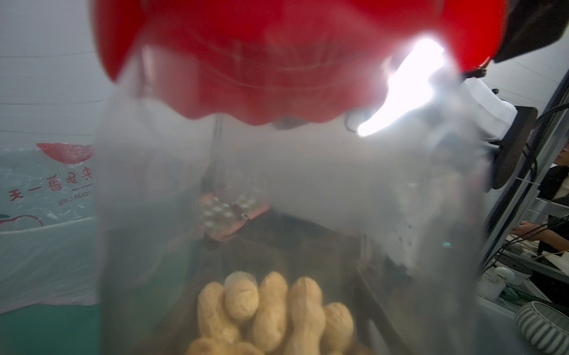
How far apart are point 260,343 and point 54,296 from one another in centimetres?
21.2

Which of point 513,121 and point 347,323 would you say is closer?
point 347,323

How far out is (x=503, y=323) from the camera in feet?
1.703

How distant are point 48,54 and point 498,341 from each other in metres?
1.152

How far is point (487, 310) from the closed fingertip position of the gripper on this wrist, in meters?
0.789

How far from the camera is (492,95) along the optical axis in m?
0.273

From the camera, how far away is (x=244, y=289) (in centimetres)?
8.3

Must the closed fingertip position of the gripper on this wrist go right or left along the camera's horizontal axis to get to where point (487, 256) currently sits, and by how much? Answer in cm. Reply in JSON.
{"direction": "right", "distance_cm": 57.3}

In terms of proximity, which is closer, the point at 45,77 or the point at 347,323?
the point at 347,323

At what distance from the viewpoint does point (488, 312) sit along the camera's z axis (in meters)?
0.539

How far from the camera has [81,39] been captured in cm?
44.0

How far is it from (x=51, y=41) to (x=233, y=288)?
623 mm

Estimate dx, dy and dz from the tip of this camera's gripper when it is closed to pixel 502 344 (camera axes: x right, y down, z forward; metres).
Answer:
(0.514, 0.327, 0.367)

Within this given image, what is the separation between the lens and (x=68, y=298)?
17.1 centimetres

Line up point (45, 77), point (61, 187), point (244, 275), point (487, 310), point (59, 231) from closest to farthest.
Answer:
1. point (244, 275)
2. point (59, 231)
3. point (61, 187)
4. point (45, 77)
5. point (487, 310)

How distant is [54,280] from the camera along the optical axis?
166 millimetres

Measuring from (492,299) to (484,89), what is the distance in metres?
0.650

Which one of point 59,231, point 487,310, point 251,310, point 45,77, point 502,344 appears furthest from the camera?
point 487,310

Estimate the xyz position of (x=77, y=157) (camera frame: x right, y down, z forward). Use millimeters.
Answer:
(-307, -19, 299)

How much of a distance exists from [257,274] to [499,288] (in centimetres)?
82.6

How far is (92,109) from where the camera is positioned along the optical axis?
0.497 metres

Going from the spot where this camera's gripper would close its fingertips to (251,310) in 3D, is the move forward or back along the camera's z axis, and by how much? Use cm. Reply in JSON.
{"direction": "back", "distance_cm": 1.8}

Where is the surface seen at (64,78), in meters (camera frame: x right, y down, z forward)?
(-0.476, -0.192, 0.436)

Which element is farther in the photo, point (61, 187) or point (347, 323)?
point (61, 187)

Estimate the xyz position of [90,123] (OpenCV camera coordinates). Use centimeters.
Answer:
(-48.3, -11.4, 50.3)

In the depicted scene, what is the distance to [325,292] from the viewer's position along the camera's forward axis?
0.483 ft

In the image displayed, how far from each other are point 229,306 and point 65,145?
0.372 metres
